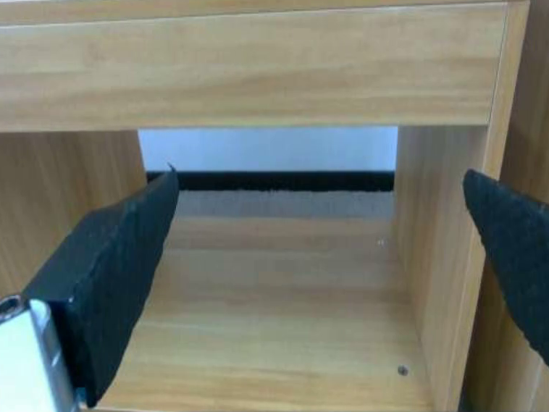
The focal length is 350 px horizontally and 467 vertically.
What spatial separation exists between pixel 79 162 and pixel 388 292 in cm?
55.2

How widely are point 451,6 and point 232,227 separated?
2.009ft

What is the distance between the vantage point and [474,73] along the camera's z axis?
0.275 m

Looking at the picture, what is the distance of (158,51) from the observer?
304 millimetres

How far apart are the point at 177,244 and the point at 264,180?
0.390 m

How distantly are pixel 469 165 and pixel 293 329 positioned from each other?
0.350 m

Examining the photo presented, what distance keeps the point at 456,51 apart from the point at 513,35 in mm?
43

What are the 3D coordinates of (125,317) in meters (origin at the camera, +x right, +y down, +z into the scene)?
(-0.037, 0.021, 0.091)

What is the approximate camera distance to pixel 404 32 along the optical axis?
0.270 meters

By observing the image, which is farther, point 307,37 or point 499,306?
point 499,306

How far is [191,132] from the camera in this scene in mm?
1070

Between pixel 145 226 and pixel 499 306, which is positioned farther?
pixel 499 306

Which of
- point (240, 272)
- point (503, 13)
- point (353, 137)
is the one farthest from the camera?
point (353, 137)

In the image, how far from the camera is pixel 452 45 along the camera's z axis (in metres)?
0.269

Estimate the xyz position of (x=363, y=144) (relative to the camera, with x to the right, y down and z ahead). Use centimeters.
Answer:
(26.3, -13.6, 102.0)

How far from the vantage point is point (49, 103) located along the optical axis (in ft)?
1.105

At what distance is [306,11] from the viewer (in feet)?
0.903

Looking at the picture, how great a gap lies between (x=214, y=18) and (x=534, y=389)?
444 mm

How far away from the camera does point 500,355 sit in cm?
44.7

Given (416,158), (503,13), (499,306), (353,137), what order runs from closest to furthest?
1. (503,13)
2. (499,306)
3. (416,158)
4. (353,137)

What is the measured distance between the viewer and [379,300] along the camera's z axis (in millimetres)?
614

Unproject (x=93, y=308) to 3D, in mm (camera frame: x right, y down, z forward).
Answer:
(-38, 16, 77)

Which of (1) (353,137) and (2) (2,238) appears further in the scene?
(1) (353,137)
